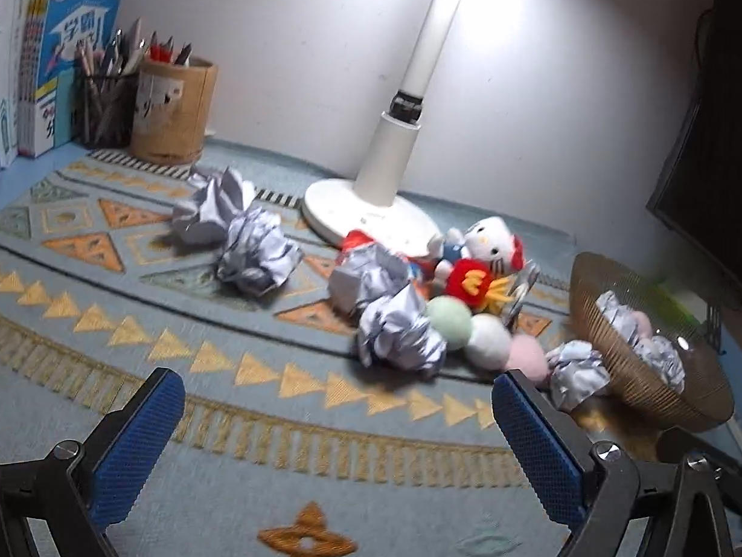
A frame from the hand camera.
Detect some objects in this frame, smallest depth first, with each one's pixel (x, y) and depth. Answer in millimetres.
- crumpled paper ball: [395, 329], 218 mm
- crumpled paper ball: [578, 372], 234 mm
- crumpled paper ball: [257, 257], 251 mm
- white ball: [488, 347], 255 mm
- pink ball: [526, 354], 255 mm
- green ball: [448, 315], 261 mm
- crumpled paper ball: [205, 217], 262 mm
- crumpled paper ball: [365, 273], 266 mm
- crumpled paper ball: [622, 318], 273 mm
- pink ball: [645, 329], 277 mm
- Hello Kitty plush toy: [489, 241], 299 mm
- wooden pen holder: [172, 103], 352 mm
- black mesh pen holder: [104, 119], 374 mm

